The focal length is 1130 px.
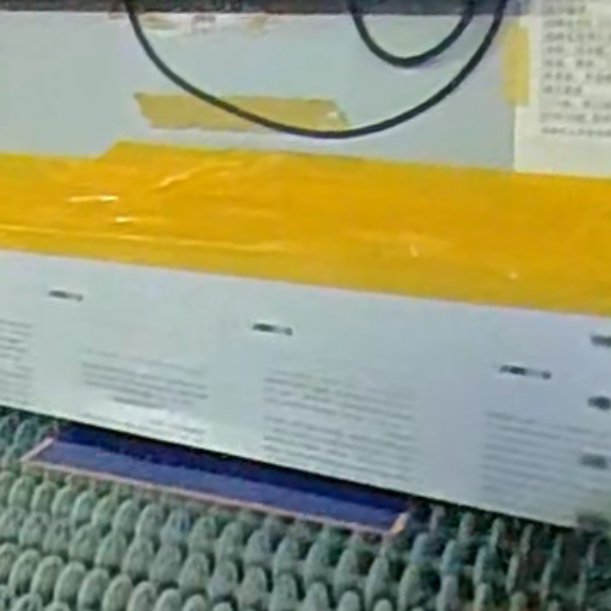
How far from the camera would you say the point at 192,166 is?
1010mm

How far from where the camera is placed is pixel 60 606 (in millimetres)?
827

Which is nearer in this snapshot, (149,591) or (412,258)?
(149,591)

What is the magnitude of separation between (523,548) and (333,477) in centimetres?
16.6

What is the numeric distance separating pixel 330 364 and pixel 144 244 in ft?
0.668

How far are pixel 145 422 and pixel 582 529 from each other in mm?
394

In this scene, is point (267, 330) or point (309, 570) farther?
point (267, 330)

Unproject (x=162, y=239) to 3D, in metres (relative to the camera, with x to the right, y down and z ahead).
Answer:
(-0.131, -0.060, 1.036)

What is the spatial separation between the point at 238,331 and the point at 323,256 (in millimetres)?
111

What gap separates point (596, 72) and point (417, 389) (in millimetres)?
296

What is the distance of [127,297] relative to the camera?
1.066 m

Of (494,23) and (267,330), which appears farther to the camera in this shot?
(267,330)

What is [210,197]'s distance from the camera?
1.007 meters

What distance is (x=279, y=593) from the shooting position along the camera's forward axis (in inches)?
33.98

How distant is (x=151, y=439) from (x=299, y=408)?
0.158 meters

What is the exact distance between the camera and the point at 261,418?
40.78 inches

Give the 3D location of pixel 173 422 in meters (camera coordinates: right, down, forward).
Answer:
(-0.124, 0.108, 1.073)

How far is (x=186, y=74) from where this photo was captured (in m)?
1.004

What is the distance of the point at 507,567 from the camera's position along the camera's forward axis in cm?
91.4

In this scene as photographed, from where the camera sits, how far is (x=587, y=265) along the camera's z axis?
89.4 centimetres

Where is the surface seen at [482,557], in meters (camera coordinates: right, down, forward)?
(0.132, 0.189, 0.928)
